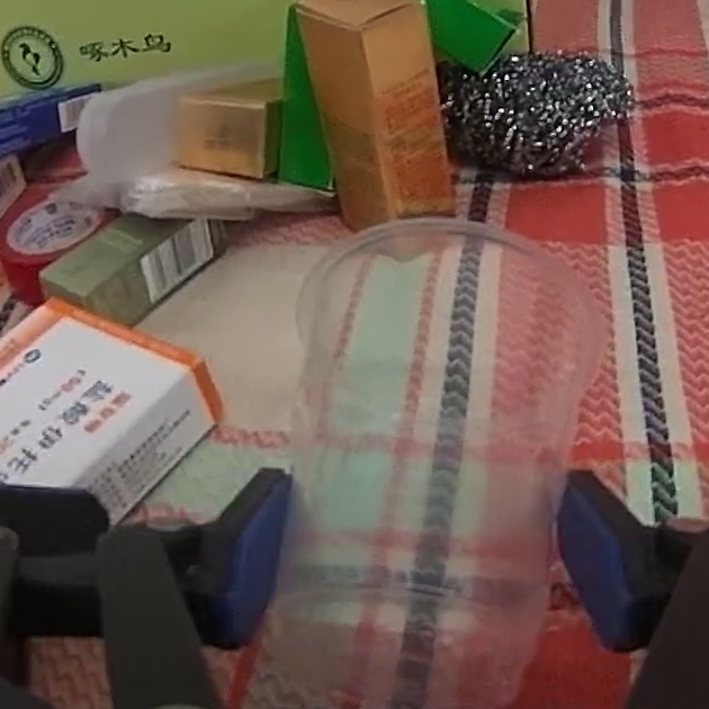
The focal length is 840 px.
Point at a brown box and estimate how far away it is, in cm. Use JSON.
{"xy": [366, 41], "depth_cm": 21.8}
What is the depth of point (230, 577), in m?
0.097
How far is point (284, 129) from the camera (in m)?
0.260
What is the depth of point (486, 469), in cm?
12.1
